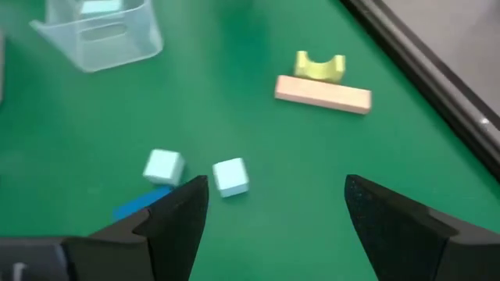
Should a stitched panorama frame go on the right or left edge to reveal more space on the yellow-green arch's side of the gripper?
right
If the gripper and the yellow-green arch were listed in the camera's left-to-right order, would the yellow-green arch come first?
no
